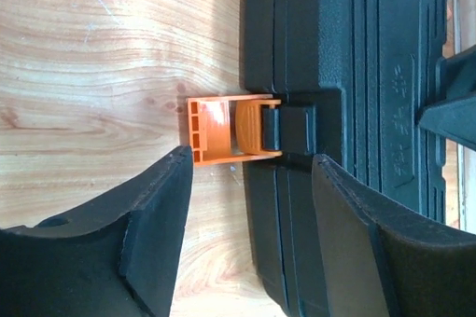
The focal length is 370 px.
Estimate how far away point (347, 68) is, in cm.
17.8
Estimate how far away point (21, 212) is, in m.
0.147
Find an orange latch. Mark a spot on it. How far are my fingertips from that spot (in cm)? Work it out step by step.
Where the fingertips would meet: at (251, 159), depth ≈ 14.9 cm
Orange latch: at (217, 144), depth ≈ 19.9 cm
Ahead = object depth − fingertip depth = 19.9 − 14.9 = 5.0 cm
Right of the fingertips ≈ -1.9 cm
Down from the fingertips ≈ -0.2 cm
Total distance = √(ahead² + right² + down²) = √(5.0² + (-1.9)² + (-0.2)²) = 5.4 cm
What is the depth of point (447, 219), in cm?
43.6
